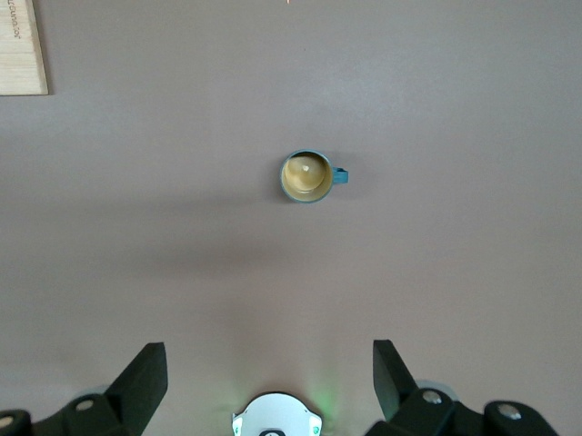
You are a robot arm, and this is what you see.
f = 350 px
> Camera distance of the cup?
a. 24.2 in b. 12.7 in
a
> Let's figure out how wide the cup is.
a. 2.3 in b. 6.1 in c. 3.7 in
c
